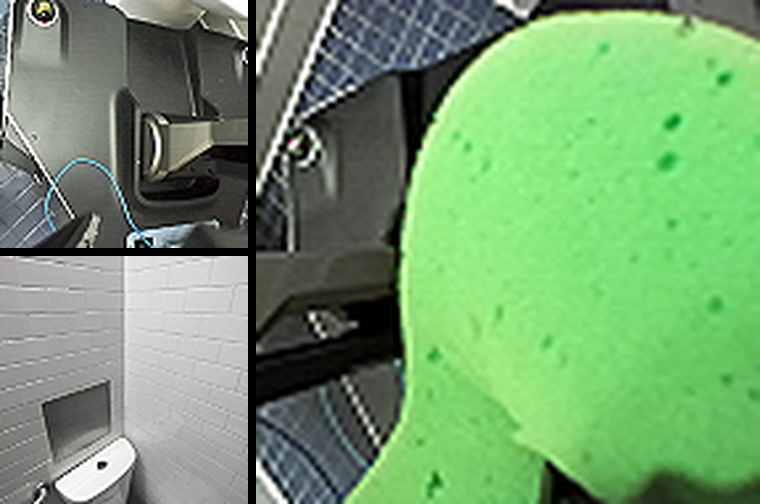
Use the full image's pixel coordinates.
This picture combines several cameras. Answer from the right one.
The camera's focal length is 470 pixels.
The z-distance from the camera to point (285, 77) is 1.095 m.
The estimated depth of point (333, 35) from the camera is 1.014 m.
The estimated depth of point (387, 200) from the camera is 0.587 m.
The camera is separated from point (258, 24) by 1.072 m.
Point (269, 66) appears at a camera distance of 1.119 m.
